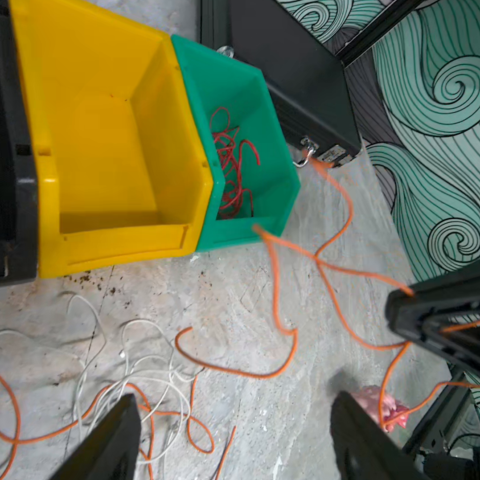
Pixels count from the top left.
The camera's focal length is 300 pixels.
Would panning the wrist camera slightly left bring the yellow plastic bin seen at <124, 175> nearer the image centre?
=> yes
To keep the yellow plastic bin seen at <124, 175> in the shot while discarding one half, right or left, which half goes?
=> right
